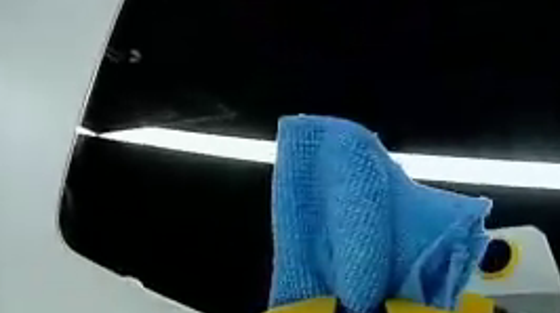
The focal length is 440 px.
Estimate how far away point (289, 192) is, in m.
0.119
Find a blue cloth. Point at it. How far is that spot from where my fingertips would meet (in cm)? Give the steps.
Where the fingertips would meet: at (371, 283), depth ≈ 12.8 cm
Blue cloth: at (365, 238), depth ≈ 10.5 cm
Ahead = object depth - fingertip depth = 10.5 - 12.8 = -2.3 cm
Right of the fingertips ≈ -0.4 cm
Down from the fingertips ≈ -2.2 cm
Total distance = √(ahead² + right² + down²) = √((-2.3)² + (-0.4)² + (-2.2)²) = 3.2 cm
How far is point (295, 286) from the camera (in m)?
0.110
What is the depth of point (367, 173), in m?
0.113
